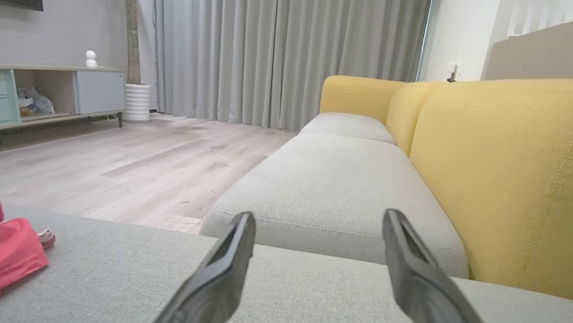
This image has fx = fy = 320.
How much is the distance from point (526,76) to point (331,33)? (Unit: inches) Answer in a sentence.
The vector from point (526,76) to point (331,33) has a length of 101.6 in.

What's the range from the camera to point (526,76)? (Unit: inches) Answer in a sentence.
Point (526,76) is at a depth of 46.9 in.

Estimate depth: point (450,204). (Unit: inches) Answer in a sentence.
The distance between the lens and point (450,204) is 33.2 in.

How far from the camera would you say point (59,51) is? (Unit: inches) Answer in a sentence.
The range from the camera to point (59,51) is 108.1 in.

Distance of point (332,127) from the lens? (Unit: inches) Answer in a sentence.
Along the camera's viewing axis, point (332,127) is 74.5 in out.

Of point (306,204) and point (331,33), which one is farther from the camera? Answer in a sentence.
From the camera's viewpoint, the farther of point (331,33) and point (306,204) is point (331,33).

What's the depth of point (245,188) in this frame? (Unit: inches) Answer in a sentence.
The depth at point (245,188) is 29.8 in.

